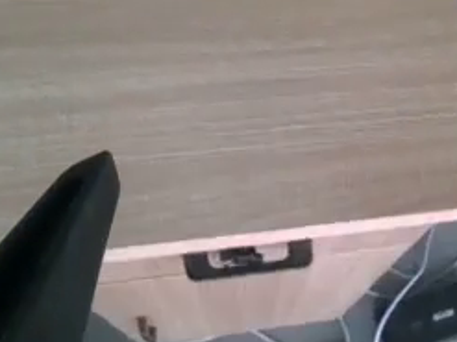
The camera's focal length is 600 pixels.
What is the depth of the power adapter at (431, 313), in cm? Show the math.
True size ≈ 9.6 cm
Edges: (424, 292), (440, 341)
Apparent size = √((440 - 424)² + (341 - 292)²) = 52 px
Depth = focal length · true size / apparent size = 600 · 9.6 / 52 = 110.8 cm
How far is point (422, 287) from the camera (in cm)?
115.9
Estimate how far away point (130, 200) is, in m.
0.418
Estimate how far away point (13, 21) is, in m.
0.453
